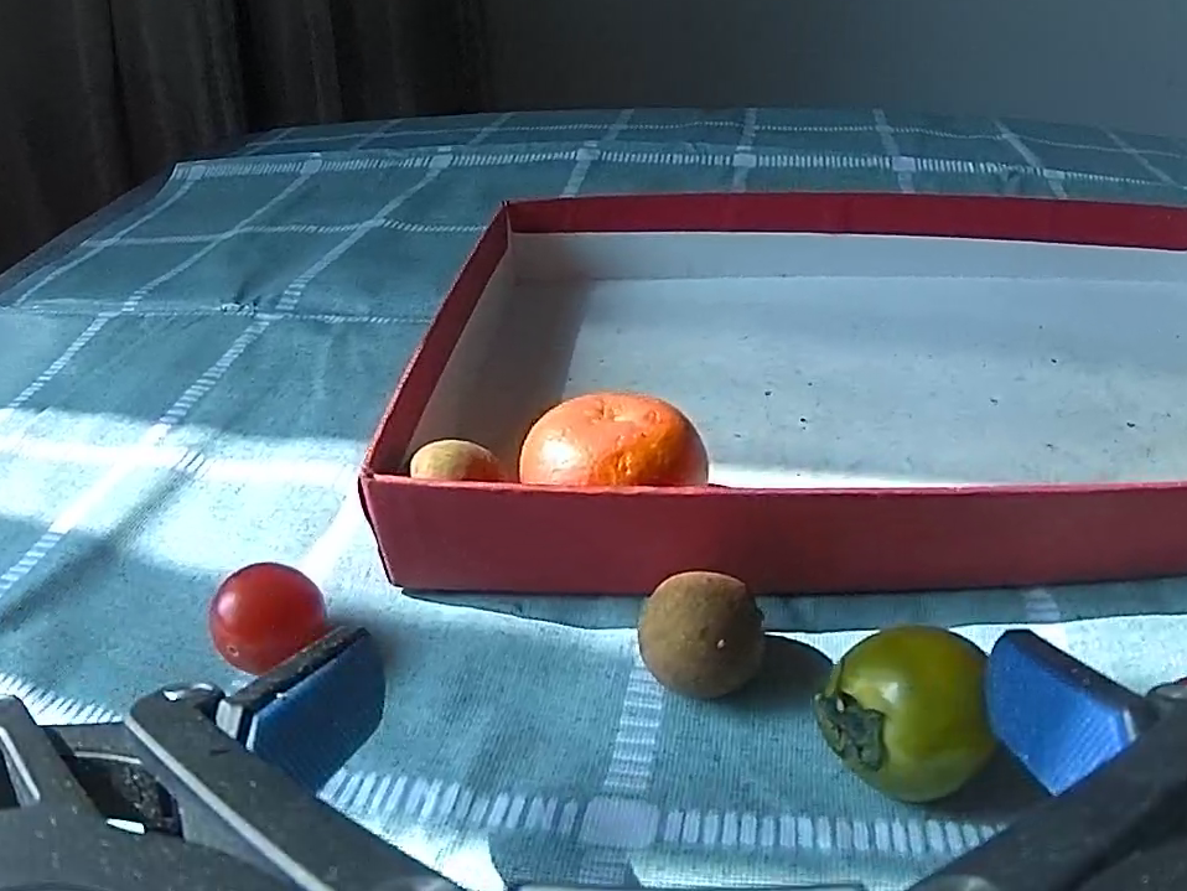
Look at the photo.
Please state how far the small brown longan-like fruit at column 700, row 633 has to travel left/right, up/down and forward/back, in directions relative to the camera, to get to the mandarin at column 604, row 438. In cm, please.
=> left: 2.2 cm, up: 3.7 cm, forward: 3.5 cm
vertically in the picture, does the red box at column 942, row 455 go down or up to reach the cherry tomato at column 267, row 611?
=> down
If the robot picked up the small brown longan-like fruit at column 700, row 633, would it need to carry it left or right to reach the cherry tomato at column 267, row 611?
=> left
